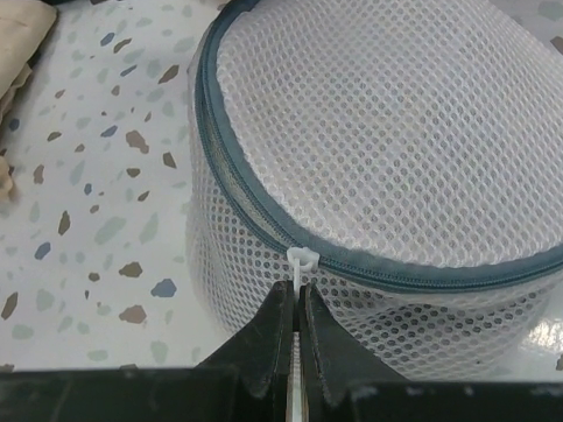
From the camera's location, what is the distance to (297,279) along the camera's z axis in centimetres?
13.7

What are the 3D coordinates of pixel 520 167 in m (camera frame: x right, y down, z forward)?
(0.083, -0.015, 0.156)

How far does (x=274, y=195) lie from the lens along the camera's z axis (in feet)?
0.487

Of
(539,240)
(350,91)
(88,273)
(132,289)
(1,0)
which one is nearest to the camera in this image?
(539,240)

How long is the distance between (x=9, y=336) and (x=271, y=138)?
0.909 feet

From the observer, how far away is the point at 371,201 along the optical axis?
0.149m

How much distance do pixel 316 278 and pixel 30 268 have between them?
0.927ft

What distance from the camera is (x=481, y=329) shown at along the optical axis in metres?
0.165

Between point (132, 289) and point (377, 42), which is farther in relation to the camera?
point (132, 289)

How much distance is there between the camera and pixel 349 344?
3.62 inches

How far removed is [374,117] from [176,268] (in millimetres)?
176

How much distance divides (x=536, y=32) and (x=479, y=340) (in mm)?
187

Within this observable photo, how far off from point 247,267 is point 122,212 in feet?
0.634

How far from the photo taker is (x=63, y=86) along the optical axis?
0.417m

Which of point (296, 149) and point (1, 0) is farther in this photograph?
point (1, 0)

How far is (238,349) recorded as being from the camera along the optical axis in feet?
0.296

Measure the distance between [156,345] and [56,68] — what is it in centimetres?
29.3

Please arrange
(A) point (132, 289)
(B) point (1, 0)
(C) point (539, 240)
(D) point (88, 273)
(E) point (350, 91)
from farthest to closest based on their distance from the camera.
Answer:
(B) point (1, 0)
(D) point (88, 273)
(A) point (132, 289)
(E) point (350, 91)
(C) point (539, 240)

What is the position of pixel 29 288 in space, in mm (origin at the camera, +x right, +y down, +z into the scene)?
(-183, 57, 336)

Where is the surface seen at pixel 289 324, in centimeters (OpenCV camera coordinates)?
(0.2, 2.7, 10.7)

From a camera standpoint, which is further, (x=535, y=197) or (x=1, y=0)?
(x=1, y=0)

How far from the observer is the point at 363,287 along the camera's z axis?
14.3 centimetres

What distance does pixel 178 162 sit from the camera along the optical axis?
326 mm
